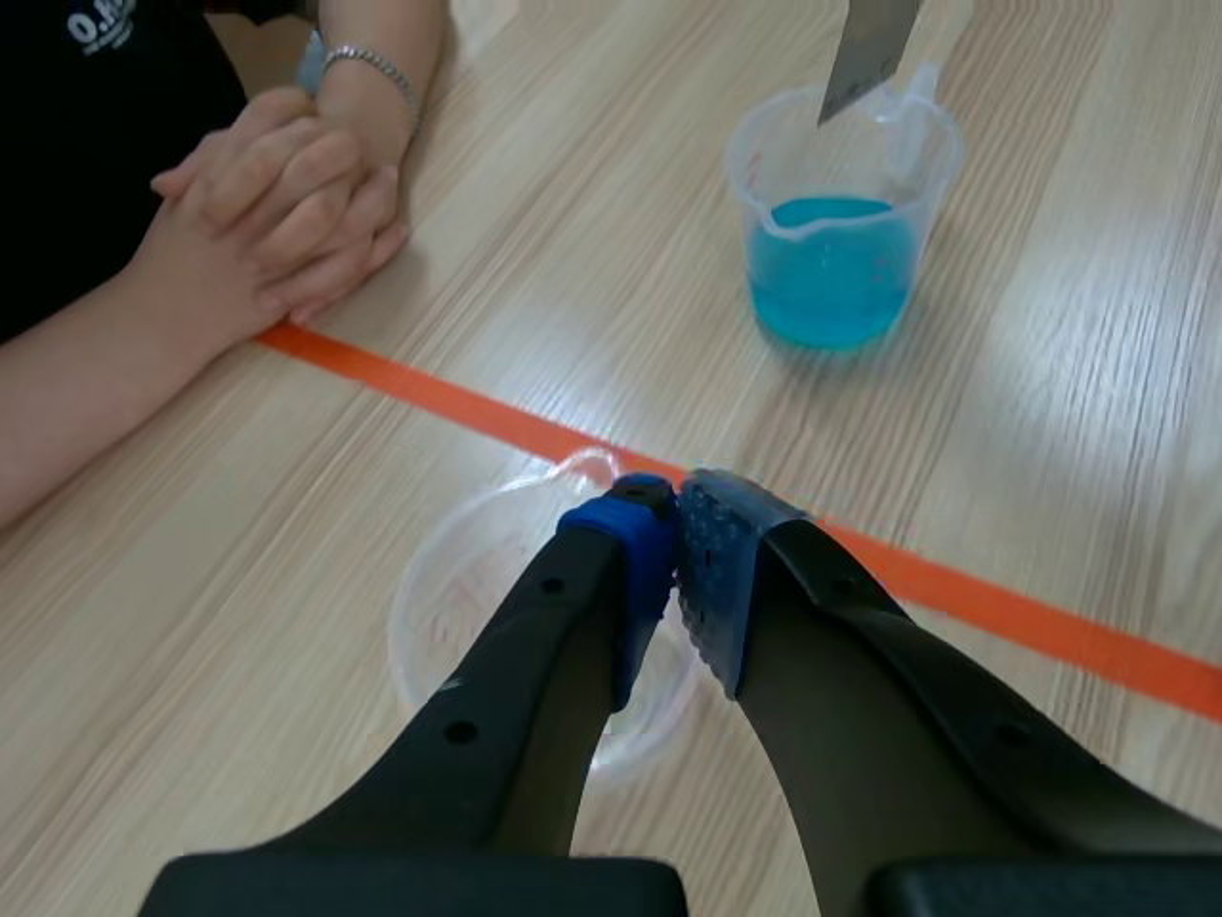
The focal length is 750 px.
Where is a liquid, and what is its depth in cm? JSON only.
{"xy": [829, 291], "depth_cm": 31.8}
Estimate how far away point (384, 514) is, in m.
0.350
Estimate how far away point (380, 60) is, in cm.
47.6
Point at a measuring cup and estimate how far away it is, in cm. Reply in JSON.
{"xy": [842, 199], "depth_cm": 36.7}
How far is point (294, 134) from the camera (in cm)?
37.9
